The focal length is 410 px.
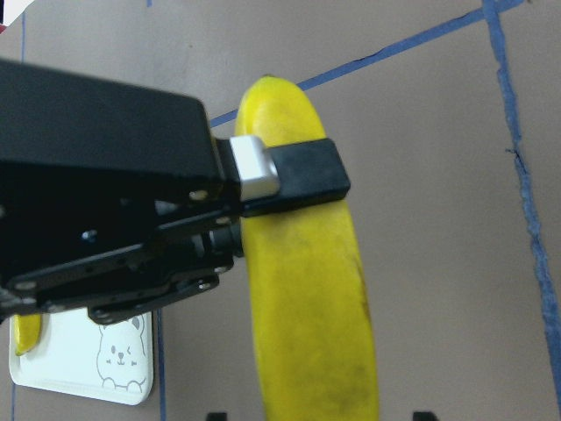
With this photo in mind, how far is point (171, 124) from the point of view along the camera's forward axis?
0.387 ft

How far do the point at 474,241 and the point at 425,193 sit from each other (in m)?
0.05

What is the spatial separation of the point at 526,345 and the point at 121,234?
10.68 inches

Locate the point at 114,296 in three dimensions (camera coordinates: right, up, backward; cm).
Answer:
(-6.4, -3.4, -15.5)

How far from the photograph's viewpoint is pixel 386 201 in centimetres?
33.8

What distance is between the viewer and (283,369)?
0.12 metres

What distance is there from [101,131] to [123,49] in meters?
0.56

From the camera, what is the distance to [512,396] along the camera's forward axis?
0.27m

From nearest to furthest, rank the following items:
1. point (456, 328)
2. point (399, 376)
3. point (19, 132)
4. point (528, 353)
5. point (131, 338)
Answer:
point (19, 132)
point (528, 353)
point (456, 328)
point (399, 376)
point (131, 338)

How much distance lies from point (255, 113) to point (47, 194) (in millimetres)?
76

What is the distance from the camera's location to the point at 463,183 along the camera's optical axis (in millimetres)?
304

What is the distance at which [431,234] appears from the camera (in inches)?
12.37

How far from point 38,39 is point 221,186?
0.84 m

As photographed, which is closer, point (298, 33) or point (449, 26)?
point (449, 26)

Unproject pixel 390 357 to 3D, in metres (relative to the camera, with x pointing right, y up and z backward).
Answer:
(0.087, -0.118, -0.323)

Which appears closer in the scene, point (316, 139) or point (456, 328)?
point (316, 139)

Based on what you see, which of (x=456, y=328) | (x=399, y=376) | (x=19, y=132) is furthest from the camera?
(x=399, y=376)

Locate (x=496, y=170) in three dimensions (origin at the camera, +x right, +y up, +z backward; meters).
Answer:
(0.155, 0.028, -0.292)

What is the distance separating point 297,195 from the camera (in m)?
0.13

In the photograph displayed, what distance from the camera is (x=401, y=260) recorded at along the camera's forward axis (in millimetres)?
326

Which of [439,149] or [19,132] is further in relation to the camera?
[439,149]

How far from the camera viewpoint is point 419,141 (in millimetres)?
326

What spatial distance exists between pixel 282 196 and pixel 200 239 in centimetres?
5.2
